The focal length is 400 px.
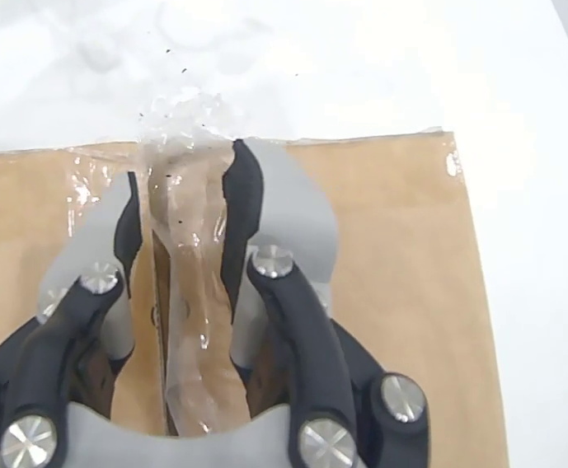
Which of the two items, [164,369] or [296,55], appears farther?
[296,55]

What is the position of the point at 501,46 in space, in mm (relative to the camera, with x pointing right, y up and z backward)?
(198, 170, -375)

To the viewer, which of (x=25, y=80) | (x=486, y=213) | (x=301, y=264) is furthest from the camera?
(x=486, y=213)

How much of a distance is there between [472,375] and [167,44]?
308 millimetres

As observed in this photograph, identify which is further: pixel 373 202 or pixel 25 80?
pixel 25 80

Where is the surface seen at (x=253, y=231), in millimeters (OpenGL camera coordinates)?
(-8, 1, -96)

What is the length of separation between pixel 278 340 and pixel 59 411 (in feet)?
0.13

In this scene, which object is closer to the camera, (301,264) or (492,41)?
(301,264)

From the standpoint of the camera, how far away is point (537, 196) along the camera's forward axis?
0.37 m

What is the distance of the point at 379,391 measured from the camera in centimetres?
7.7

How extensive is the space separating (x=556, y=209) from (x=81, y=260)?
1.311ft

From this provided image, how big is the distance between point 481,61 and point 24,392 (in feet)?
1.38

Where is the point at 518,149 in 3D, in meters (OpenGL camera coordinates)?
(0.200, 0.073, -0.372)

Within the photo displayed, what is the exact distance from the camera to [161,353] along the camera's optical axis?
14.5 centimetres

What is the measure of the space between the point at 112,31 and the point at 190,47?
7.1 cm

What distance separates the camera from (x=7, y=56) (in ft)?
0.91

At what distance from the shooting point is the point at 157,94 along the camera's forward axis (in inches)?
12.04

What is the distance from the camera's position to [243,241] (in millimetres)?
98

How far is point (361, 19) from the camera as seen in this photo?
348 mm

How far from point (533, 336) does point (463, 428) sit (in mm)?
233

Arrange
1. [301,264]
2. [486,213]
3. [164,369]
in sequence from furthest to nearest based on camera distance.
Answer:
[486,213]
[164,369]
[301,264]

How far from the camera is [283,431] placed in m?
0.07

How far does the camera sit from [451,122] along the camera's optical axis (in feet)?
1.19
